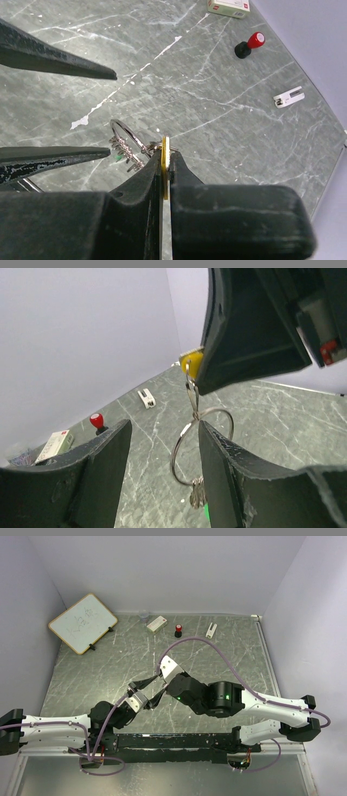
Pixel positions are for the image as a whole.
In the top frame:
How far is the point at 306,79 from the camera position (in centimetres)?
67.4

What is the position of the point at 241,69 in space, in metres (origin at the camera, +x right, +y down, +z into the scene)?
(0.172, -0.158, 0.571)

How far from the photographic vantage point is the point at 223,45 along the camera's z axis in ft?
1.83

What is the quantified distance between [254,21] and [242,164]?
42.0 cm

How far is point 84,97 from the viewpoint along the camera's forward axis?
1.326 feet

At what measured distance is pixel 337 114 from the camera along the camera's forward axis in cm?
71.5

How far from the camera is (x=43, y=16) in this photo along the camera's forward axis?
39.6 centimetres

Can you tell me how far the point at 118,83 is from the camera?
43.4cm

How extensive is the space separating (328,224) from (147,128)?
1.926ft

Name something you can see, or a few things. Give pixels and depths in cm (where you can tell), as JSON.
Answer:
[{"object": "green-headed key", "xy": [118, 157], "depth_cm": 41.2}, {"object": "silvery keyring", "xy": [125, 134]}, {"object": "yellow-headed key", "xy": [165, 162]}]

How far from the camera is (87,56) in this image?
0.42 m

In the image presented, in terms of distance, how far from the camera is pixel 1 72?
0.36 meters

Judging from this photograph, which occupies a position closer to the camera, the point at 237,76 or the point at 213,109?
the point at 213,109

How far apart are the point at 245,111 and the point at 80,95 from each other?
1.288ft

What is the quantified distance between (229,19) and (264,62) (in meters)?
0.16

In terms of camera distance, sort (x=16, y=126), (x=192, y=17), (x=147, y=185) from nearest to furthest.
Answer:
(x=147, y=185) → (x=16, y=126) → (x=192, y=17)

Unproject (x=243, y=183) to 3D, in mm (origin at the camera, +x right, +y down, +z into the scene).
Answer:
(162, 135, 522)

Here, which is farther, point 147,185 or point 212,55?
point 212,55
